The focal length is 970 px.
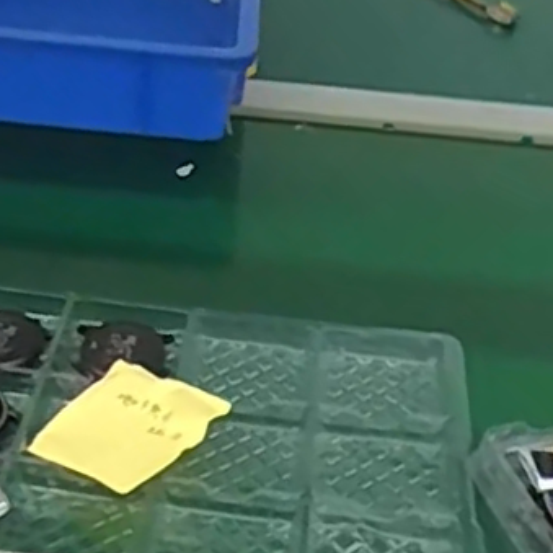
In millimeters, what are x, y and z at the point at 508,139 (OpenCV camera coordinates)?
(170, -102, 740)

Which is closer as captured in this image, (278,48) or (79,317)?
(79,317)

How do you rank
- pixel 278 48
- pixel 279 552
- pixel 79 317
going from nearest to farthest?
pixel 279 552
pixel 79 317
pixel 278 48

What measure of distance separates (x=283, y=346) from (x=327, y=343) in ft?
0.079

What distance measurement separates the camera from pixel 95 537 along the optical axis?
1.457 feet

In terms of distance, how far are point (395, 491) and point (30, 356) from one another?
201 millimetres

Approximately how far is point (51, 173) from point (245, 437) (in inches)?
10.44

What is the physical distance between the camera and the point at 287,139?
2.301ft

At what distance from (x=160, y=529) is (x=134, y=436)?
1.91 inches

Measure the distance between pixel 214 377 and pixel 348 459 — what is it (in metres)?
0.086

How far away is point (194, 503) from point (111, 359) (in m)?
0.097

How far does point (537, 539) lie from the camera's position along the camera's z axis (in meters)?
0.451

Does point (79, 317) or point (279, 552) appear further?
point (79, 317)

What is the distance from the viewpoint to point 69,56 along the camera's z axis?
628 mm

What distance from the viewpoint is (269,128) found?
2.338 ft

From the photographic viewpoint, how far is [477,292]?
24.82 inches

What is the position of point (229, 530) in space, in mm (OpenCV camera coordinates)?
(-22, 117, 449)

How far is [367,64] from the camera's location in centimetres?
79.2

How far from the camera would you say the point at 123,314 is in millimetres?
532

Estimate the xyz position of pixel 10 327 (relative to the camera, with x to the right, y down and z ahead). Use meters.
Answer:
(-0.146, 0.028, 0.521)

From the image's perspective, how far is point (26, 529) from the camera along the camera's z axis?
44.5 cm

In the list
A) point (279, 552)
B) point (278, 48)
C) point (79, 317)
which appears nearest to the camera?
point (279, 552)
